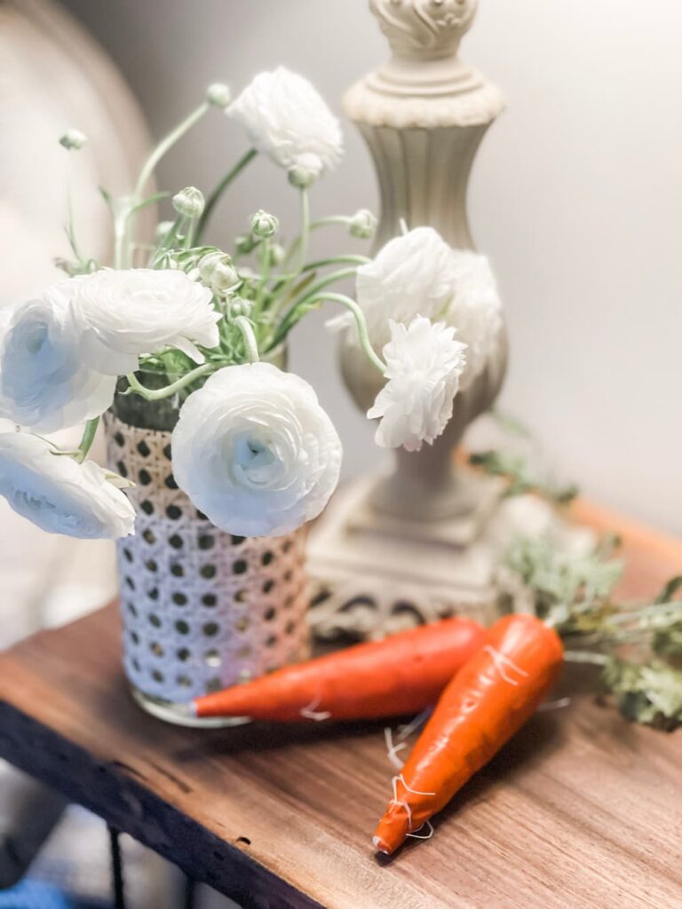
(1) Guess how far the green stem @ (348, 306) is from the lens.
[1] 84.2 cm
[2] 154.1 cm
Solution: 1
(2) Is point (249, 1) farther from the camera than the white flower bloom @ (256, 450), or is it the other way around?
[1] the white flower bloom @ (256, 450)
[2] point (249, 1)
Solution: 2
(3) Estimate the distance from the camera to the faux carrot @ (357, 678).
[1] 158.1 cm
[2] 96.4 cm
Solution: 2
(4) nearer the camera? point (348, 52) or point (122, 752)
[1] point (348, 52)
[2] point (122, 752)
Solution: 2
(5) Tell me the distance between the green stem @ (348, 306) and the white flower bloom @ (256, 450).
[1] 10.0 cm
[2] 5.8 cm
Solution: 1
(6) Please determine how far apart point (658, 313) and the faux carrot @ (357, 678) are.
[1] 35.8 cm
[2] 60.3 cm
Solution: 1
